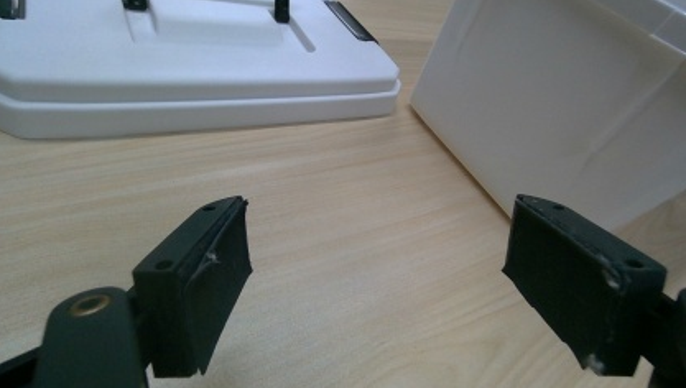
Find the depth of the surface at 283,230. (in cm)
19.4 centimetres

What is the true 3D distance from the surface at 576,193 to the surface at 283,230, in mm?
173 millimetres

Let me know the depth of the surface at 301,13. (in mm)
308 millimetres

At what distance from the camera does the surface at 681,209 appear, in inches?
12.4 inches

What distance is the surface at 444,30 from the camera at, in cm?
25.8 centimetres

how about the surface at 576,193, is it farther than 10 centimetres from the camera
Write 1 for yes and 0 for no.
1

